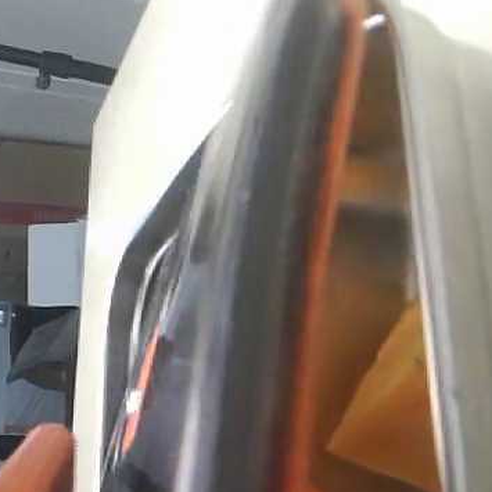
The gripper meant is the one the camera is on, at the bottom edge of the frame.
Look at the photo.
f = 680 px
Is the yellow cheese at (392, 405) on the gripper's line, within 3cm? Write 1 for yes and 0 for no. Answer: 0
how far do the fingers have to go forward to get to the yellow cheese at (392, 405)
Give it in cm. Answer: Approximately 1.8cm
